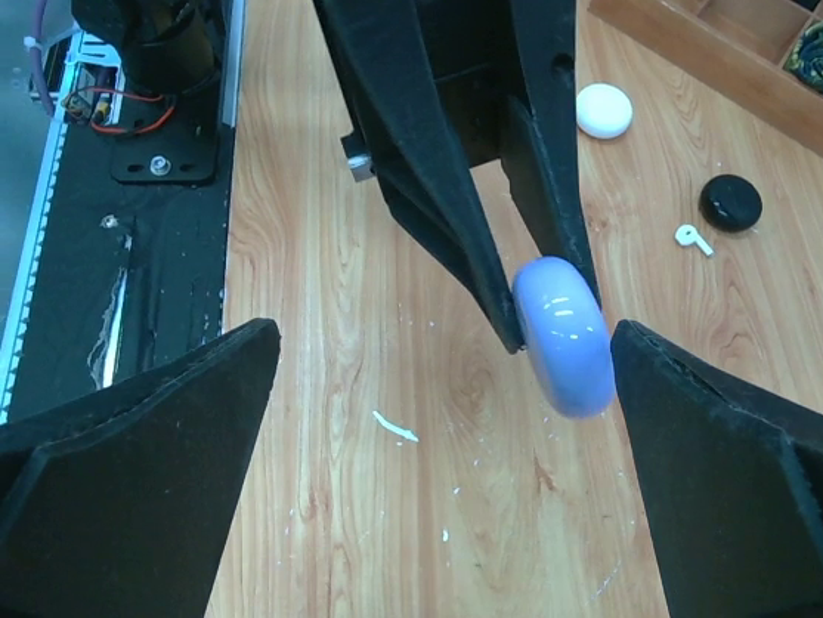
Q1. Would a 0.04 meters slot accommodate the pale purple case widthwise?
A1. yes

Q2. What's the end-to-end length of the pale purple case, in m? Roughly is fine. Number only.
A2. 0.05

